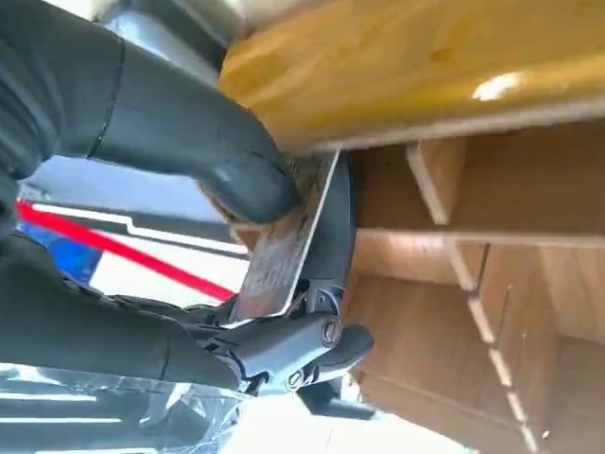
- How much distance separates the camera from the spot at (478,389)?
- roughly 8.5 in
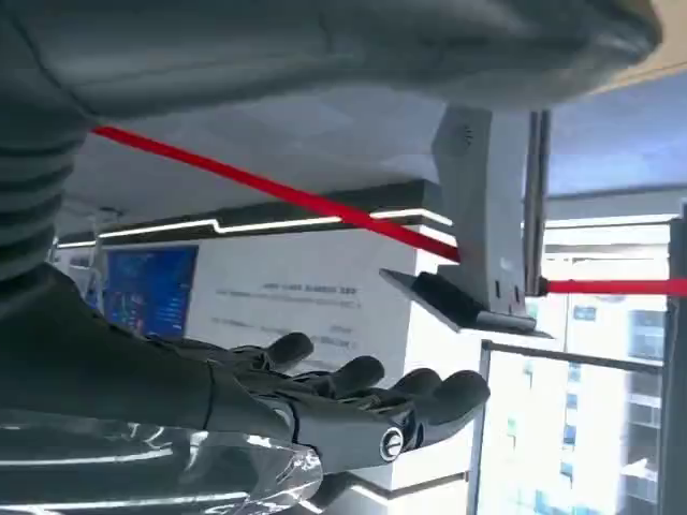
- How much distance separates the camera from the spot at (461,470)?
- roughly 132.3 in
